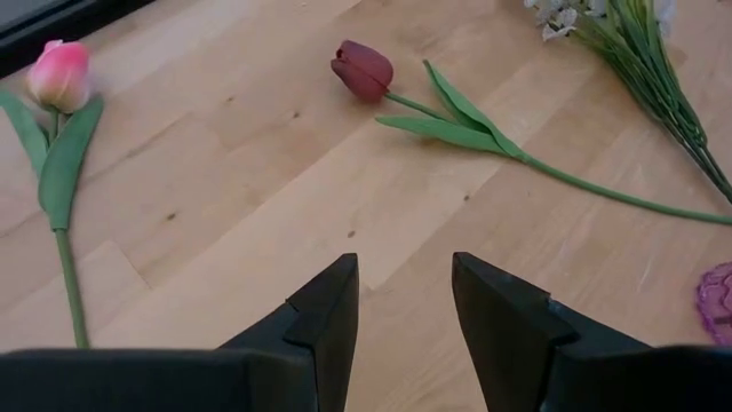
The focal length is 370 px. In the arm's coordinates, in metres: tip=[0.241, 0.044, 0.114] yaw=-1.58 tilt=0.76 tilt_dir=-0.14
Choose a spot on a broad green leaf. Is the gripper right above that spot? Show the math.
Broad green leaf: pixel (62, 167)
Where the gripper would land: (361, 324)
Gap right in the image ≈ -0.205 m
Gap up in the image ≈ 0.100 m
Image right, in the arm's axes = (cos(yaw), sin(yaw)) = (cos(-1.58), sin(-1.58)) = (-0.009, -1.000)
Image up, in the arm's axes = (-sin(yaw), cos(yaw)) = (1.000, -0.009)
Move = gap right * image right + gap up * image up = -0.205 * (-0.009, -1.000) + 0.100 * (1.000, -0.009) = (0.102, 0.204) m
Target = tip + move = (0.241, 0.044) + (0.102, 0.204) = (0.343, 0.248) m
Length of the move = sqrt(0.102^2 + 0.204^2) = 0.228 m
Lined up (within 0.02 m)? 0.228 >= 0.02, so no
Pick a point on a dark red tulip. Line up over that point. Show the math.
Dark red tulip: pixel (361, 68)
Where the gripper would land: (361, 324)
Gap right in the image ≈ -0.004 m
Gap up in the image ≈ 0.174 m
Image right, in the arm's axes = (cos(yaw), sin(yaw)) = (cos(-1.58), sin(-1.58)) = (-0.009, -1.000)
Image up, in the arm's axes = (-sin(yaw), cos(yaw)) = (1.000, -0.009)
Move = gap right * image right + gap up * image up = -0.004 * (-0.009, -1.000) + 0.174 * (1.000, -0.009) = (0.174, 0.002) m
Target = tip + move = (0.241, 0.044) + (0.174, 0.002) = (0.415, 0.046) m
Length of the move = sqrt(0.174^2 + 0.002^2) = 0.174 m
Lined up to begin with (within 0.02 m)? 0.174 >= 0.02, so no
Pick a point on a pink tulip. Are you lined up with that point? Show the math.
Pink tulip: pixel (60, 85)
Where the gripper would land: (361, 324)
Gap right in the image ≈ -0.210 m
Gap up in the image ≈ 0.153 m
Image right, in the arm's axes = (cos(yaw), sin(yaw)) = (cos(-1.58), sin(-1.58)) = (-0.009, -1.000)
Image up, in the arm's axes = (-sin(yaw), cos(yaw)) = (1.000, -0.009)
Move = gap right * image right + gap up * image up = -0.210 * (-0.009, -1.000) + 0.153 * (1.000, -0.009) = (0.155, 0.209) m
Target = tip + move = (0.241, 0.044) + (0.155, 0.209) = (0.396, 0.253) m
Length of the move = sqrt(0.155^2 + 0.209^2) = 0.260 m
Lined up (within 0.02 m)? 0.260 >= 0.02, so no
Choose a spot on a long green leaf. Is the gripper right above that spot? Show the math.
Long green leaf: pixel (461, 136)
Where the gripper would land: (361, 324)
Gap right in the image ≈ 0.072 m
Gap up in the image ≈ 0.132 m
Image right, in the arm's axes = (cos(yaw), sin(yaw)) = (cos(-1.58), sin(-1.58)) = (-0.009, -1.000)
Image up, in the arm's axes = (-sin(yaw), cos(yaw)) = (1.000, -0.009)
Move = gap right * image right + gap up * image up = 0.072 * (-0.009, -1.000) + 0.132 * (1.000, -0.009) = (0.131, -0.073) m
Target = tip + move = (0.241, 0.044) + (0.131, -0.073) = (0.372, -0.029) m
Length of the move = sqrt(0.131^2 + (-0.073)^2) = 0.150 m
Lined up (within 0.02 m)? 0.150 >= 0.02, so no
